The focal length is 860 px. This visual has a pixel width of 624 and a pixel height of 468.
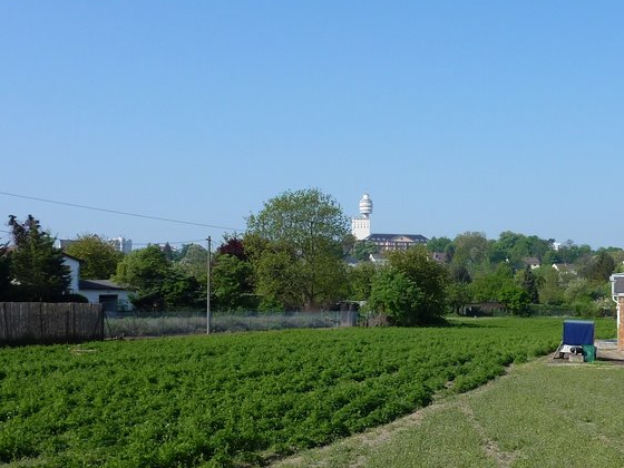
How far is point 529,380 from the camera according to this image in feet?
80.1

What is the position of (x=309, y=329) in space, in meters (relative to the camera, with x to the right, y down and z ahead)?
(-0.18, 6.85, 61.17)

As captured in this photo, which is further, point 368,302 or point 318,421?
point 368,302

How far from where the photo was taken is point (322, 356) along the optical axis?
32445 mm

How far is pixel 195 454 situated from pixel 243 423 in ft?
8.80

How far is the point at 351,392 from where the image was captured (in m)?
20.0

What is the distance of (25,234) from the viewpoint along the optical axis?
76361mm

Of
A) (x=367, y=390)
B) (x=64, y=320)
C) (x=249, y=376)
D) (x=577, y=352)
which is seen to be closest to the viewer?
(x=367, y=390)

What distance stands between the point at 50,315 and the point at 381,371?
1958 cm

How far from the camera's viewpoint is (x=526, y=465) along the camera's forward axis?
11.3m

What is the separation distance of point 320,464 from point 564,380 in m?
13.7

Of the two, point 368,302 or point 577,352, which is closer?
point 577,352

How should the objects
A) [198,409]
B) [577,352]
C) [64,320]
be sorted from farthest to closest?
[64,320]
[577,352]
[198,409]

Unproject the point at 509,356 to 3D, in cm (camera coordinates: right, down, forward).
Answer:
(798, 492, 3376)

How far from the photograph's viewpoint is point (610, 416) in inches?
620

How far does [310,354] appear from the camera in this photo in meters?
32.7

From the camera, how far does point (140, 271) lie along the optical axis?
3047 inches

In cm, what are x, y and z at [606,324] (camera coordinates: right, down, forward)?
(2370, 727, 6678)

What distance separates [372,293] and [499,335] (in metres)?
20.4

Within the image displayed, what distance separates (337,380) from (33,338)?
2019 cm

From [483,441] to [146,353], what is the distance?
2075 centimetres

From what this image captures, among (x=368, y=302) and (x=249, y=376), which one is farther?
(x=368, y=302)

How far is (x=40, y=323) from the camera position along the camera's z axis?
130ft
